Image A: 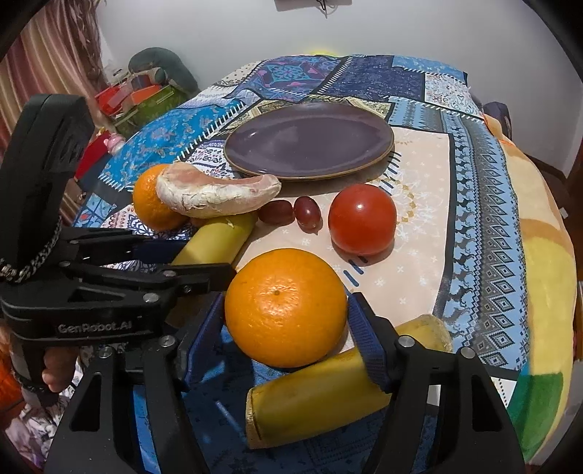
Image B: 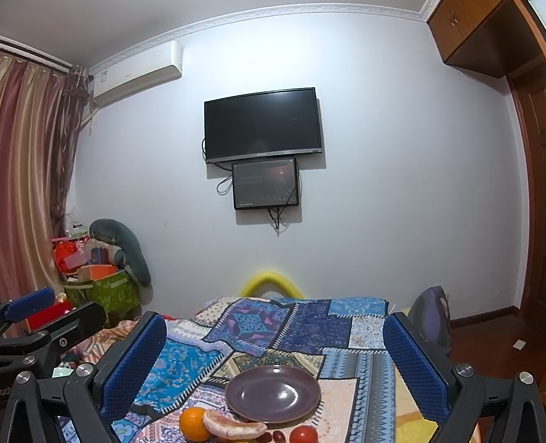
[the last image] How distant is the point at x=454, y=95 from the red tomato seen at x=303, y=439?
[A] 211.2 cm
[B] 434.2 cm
[A] 211.2 cm
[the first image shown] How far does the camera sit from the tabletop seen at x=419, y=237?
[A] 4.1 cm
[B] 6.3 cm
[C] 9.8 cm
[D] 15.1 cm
[D] 15.1 cm
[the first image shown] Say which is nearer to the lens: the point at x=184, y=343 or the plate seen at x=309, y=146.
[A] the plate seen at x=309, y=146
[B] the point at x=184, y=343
[B] the point at x=184, y=343
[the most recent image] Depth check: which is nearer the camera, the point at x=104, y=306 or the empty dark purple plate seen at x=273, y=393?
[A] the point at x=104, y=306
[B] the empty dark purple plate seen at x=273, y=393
[B] the empty dark purple plate seen at x=273, y=393
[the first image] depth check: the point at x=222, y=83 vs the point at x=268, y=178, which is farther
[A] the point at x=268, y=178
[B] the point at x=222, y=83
[B] the point at x=222, y=83
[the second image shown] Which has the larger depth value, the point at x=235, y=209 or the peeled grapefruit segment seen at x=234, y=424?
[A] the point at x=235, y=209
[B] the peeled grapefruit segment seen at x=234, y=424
[A] the point at x=235, y=209
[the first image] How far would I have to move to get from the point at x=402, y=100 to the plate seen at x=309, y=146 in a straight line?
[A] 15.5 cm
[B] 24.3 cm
[B] 24.3 cm
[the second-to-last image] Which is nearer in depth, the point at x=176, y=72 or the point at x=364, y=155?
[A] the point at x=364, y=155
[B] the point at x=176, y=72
[A] the point at x=364, y=155
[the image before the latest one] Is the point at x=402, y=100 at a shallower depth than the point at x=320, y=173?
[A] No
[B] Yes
[A] No
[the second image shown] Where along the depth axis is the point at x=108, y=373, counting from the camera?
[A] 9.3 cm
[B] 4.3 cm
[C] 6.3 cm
[C] 6.3 cm
